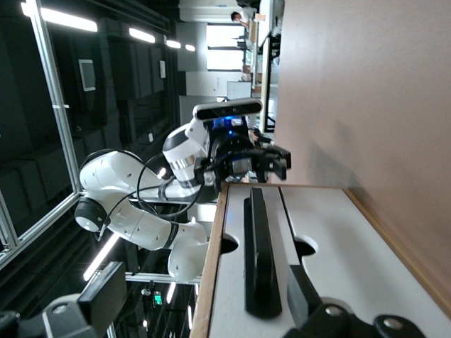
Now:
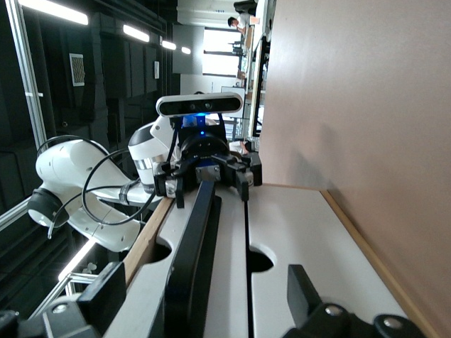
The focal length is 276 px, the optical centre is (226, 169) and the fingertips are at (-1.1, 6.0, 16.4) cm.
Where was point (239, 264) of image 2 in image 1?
[291, 249]
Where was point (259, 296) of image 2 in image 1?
[312, 275]
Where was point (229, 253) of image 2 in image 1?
[281, 241]
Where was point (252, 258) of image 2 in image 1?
[298, 246]
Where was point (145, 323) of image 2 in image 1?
[239, 292]
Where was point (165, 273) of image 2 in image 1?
[240, 259]
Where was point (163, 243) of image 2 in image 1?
[229, 238]
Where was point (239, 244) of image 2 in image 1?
[287, 235]
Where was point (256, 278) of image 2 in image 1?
[305, 261]
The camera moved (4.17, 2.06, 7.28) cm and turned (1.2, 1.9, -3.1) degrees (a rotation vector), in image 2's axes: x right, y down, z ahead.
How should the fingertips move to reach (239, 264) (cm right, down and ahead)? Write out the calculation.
Match in image 1: (291, 249)
Lens distortion: small
With the camera's turn undone = (291, 249) rotated by (-1.2, -1.9, 3.1) degrees = (277, 258)
Disparity in x = 277 - 239 = 38 px
Pixels from centre = 277 - 226 = 51 px
Depth = (focal length × move right - pixels from centre × move ahead) / disparity = (276 × 4.17 - 51 × 7.28) / 38 = (1150.92 - 371.28) / 38 = 779.64 / 38 = 20.5 cm
Right of the camera = (x - centre x) × depth / focal length = (239 - 226) × 20.5 / 276 = 1.0 cm
Down from the camera = (y - centre y) × depth / focal length = (264 - 169) × 20.5 / 276 = 7.1 cm
From the fingertips = (right, down, depth) - fingertips = (1.0, 7.1, 20.5) - (-1.1, 6.0, 16.4) = (2.1, 1.1, 4.1) cm
Between the fingers? no
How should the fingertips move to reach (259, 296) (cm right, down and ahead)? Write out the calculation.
Match in image 1: (312, 275)
Lens distortion: small
With the camera's turn undone = (312, 275) rotated by (-1.2, -1.9, 3.1) degrees = (297, 285)
Disparity in x = 297 - 259 = 38 px
Pixels from centre = 297 - 226 = 71 px
Depth = (focal length × move right - pixels from centre × move ahead) / disparity = (276 × 4.17 - 71 × 7.28) / 38 = (1150.92 - 516.88) / 38 = 634.04 / 38 = 16.7 cm
Right of the camera = (x - centre x) × depth / focal length = (259 - 226) × 16.7 / 276 = 2.0 cm
Down from the camera = (y - centre y) × depth / focal length = (296 - 169) × 16.7 / 276 = 7.7 cm
From the fingertips = (right, down, depth) - fingertips = (2.0, 7.7, 16.7) - (-1.1, 6.0, 16.4) = (3.1, 1.7, 0.3) cm
Between the fingers? no
